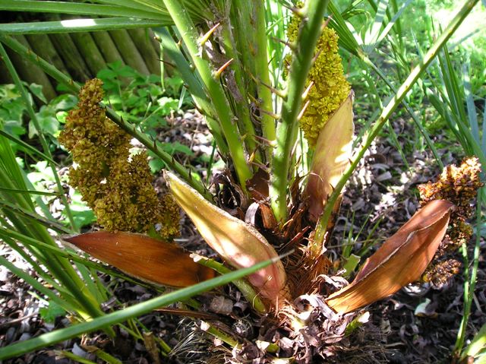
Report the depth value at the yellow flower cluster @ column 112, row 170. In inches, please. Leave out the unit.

25.0

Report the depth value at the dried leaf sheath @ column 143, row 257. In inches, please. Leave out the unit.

25.6

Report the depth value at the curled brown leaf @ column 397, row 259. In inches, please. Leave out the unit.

24.8

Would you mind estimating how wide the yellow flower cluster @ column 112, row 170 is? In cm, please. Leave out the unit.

7.3

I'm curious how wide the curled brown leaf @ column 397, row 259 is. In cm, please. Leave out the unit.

4.7

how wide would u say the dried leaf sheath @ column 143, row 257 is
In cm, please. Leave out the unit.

4.2

